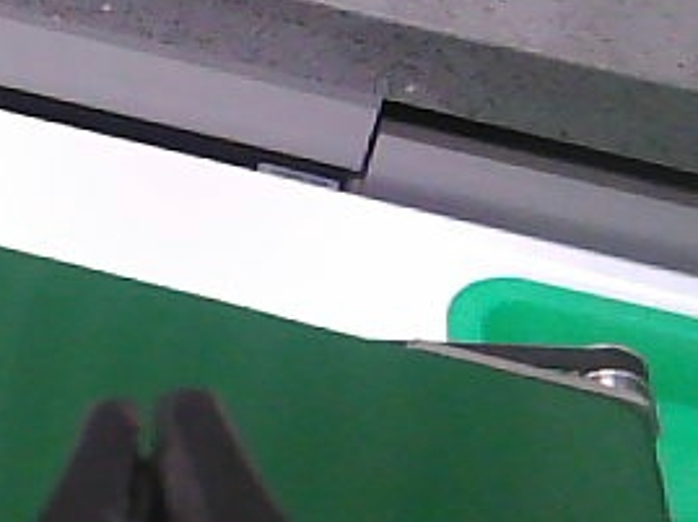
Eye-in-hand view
What's the z-distance of the spot at (302, 499) from the camera? Roughly is fine. Spell it out.
thirty-six centimetres

From the camera, how far is the spot at (76, 245)? Roughly is fine. Spell it out.
fifty-three centimetres

How far away does the spot at (260, 338) sit from the point where this was shot? Roughly is fine. Spell it out.
forty centimetres

How far is the spot at (323, 19) from me, looking through this camera? Roughly is fine. Spell it out.
fifty-five centimetres

I'd like the distance from the camera to the spot at (37, 118). Roughly is fine. Spell it out.
sixty centimetres

